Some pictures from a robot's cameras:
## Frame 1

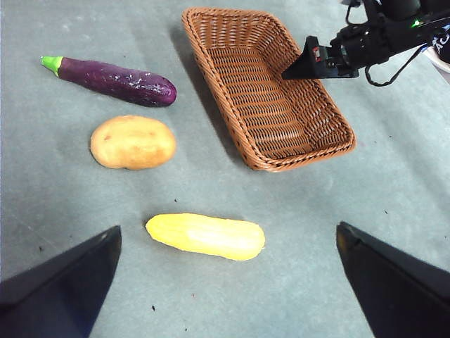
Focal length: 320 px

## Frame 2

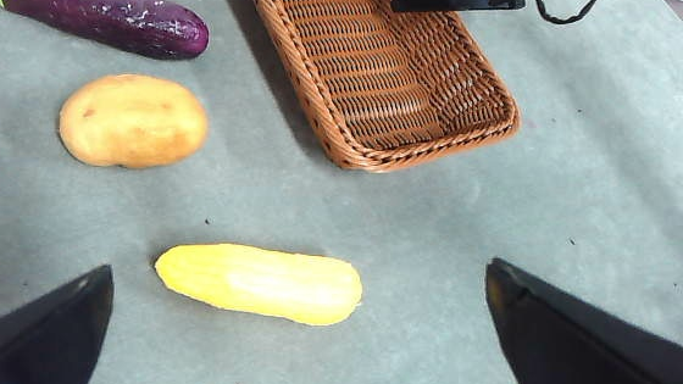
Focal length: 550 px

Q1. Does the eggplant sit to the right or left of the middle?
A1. Left.

